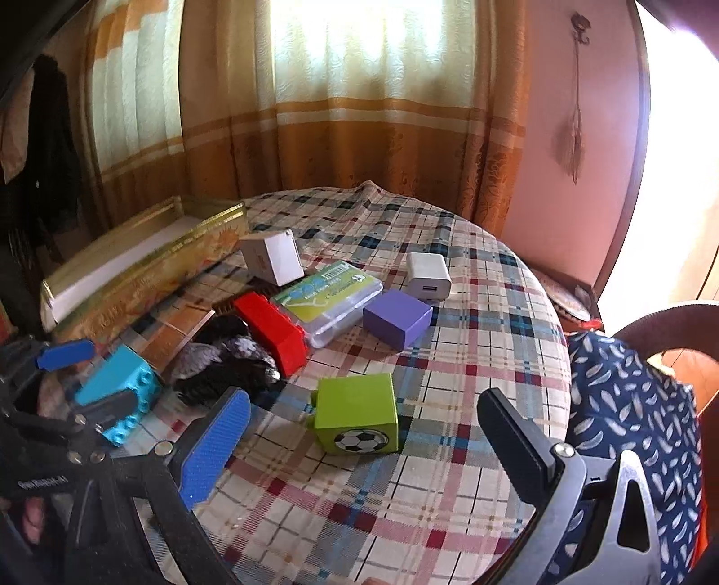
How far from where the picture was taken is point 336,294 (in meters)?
0.204

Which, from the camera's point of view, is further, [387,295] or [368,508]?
[387,295]

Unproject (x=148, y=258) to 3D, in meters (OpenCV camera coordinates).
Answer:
(-0.206, -0.050, 0.202)

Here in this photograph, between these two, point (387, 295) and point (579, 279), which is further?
point (579, 279)

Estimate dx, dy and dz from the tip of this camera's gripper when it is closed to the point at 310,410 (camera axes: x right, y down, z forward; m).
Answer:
(-0.033, 0.023, 0.027)

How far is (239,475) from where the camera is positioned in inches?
4.66

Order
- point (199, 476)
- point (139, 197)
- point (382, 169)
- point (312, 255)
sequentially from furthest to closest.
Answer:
point (139, 197) > point (382, 169) > point (312, 255) > point (199, 476)

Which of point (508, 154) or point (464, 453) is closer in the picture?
point (464, 453)

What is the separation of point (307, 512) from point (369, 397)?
0.218 ft

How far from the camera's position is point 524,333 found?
0.192m

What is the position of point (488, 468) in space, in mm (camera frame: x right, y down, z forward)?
(65, 82, 116)

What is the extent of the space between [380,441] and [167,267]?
10.07 inches

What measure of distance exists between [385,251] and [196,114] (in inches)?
29.63

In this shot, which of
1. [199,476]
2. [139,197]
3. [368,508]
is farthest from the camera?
[139,197]

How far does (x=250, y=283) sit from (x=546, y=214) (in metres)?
0.837

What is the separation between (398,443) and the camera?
13.5 centimetres

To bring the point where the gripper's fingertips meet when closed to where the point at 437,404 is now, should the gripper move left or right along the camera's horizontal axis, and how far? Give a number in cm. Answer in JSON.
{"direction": "right", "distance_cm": 4.3}

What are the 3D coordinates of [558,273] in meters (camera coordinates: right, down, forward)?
(0.652, -0.122, 0.749)

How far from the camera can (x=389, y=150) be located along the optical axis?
0.594m

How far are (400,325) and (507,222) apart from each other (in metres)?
0.739

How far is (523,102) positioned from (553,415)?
66.4 cm

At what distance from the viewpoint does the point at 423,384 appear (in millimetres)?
167

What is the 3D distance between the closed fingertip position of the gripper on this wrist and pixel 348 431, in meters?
0.023

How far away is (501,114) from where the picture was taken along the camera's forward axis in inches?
17.23

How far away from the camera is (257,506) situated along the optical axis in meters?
0.104

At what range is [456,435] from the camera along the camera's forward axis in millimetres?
134

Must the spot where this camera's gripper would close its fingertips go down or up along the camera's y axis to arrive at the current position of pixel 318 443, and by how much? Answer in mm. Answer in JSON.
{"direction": "down", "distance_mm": 37}
